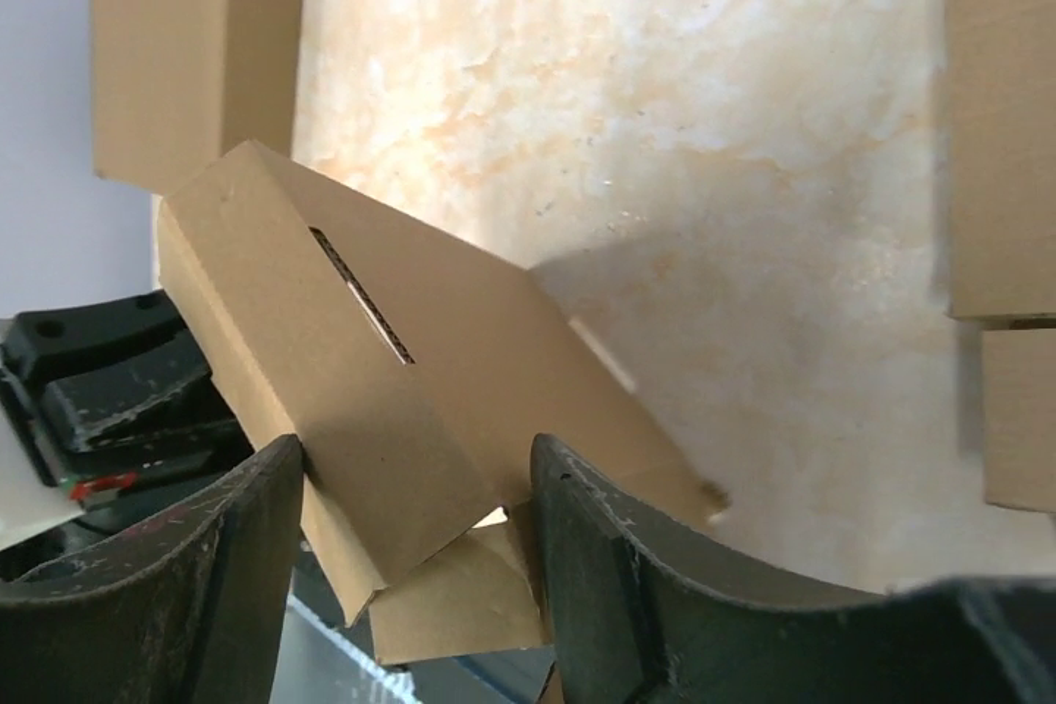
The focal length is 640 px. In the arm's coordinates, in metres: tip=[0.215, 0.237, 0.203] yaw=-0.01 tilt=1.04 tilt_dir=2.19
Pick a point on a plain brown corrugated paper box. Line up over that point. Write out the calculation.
Plain brown corrugated paper box: pixel (393, 348)
Where the gripper would land: (417, 443)
Offset right in the image ~ 0.001 m
Offset up in the image ~ 0.023 m
Image right, in the arm's axes = (cos(yaw), sin(yaw)) = (cos(-0.01), sin(-0.01)) = (1.000, -0.010)
Image up, in the arm's axes = (-sin(yaw), cos(yaw)) = (0.010, 1.000)
Move = offset right * image right + offset up * image up = 0.001 * (1.000, -0.010) + 0.023 * (0.010, 1.000) = (0.001, 0.023) m
Target = tip + move = (0.215, 0.237) + (0.001, 0.023) = (0.216, 0.260) m
Distance to move = sqrt(0.001**2 + 0.023**2) = 0.023 m
Lined up before the move (within 0.02 m)? 0.023 >= 0.02, so no
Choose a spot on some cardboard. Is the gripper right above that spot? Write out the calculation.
Cardboard: pixel (1002, 30)
Where the gripper would land: (417, 443)
Offset right in the image ~ 0.088 m
Offset up in the image ~ 0.114 m
Image right, in the arm's axes = (cos(yaw), sin(yaw)) = (cos(-0.01), sin(-0.01)) = (1.000, -0.010)
Image up, in the arm's axes = (-sin(yaw), cos(yaw)) = (0.010, 1.000)
Move = offset right * image right + offset up * image up = 0.088 * (1.000, -0.010) + 0.114 * (0.010, 1.000) = (0.089, 0.113) m
Target = tip + move = (0.215, 0.237) + (0.089, 0.113) = (0.304, 0.350) m
Distance to move = sqrt(0.089**2 + 0.113**2) = 0.144 m
Lined up (within 0.02 m)? 0.144 >= 0.02, so no
